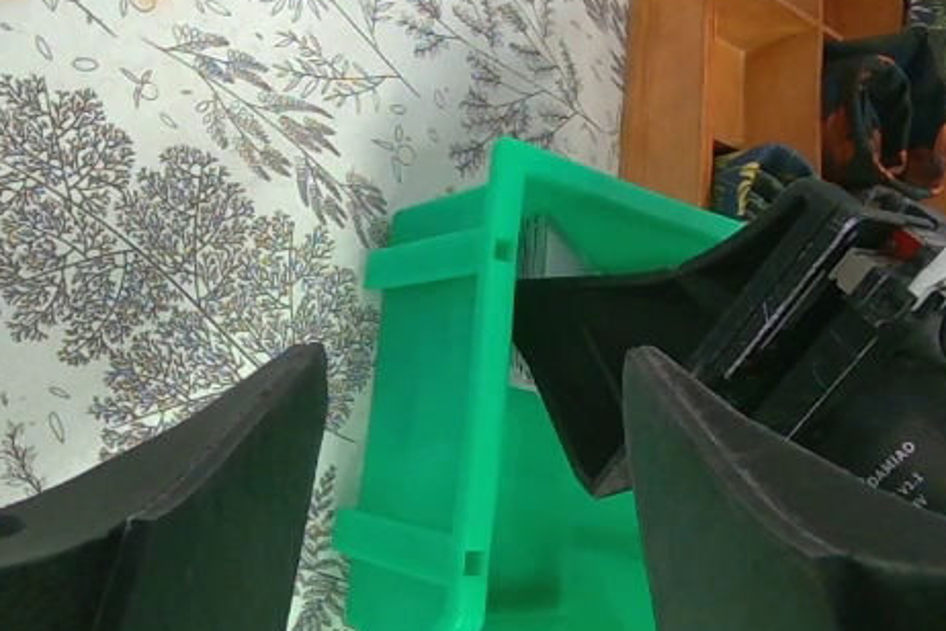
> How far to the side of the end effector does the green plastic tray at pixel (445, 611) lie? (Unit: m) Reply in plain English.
That's 0.010 m left.
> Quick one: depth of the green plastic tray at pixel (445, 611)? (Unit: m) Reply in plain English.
The green plastic tray at pixel (445, 611) sits about 0.240 m away.
